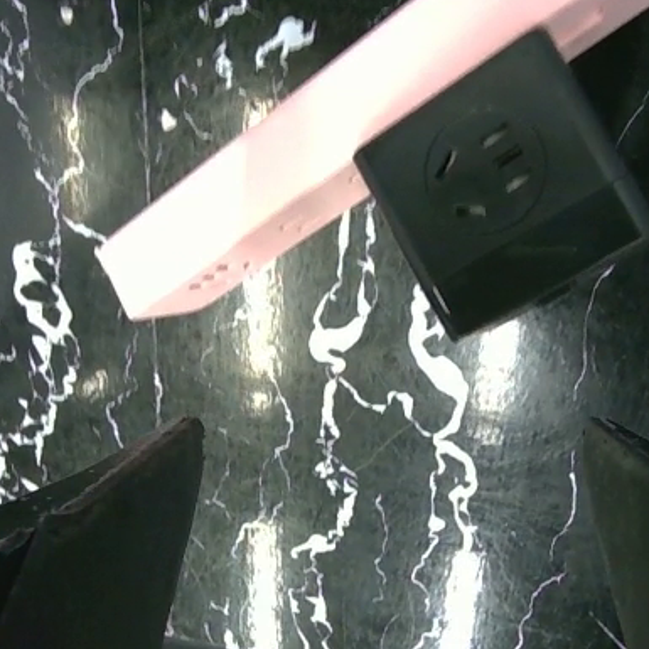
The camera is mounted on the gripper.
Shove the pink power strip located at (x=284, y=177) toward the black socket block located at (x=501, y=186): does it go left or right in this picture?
Right.
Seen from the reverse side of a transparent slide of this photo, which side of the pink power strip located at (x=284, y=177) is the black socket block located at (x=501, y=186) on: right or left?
Left.
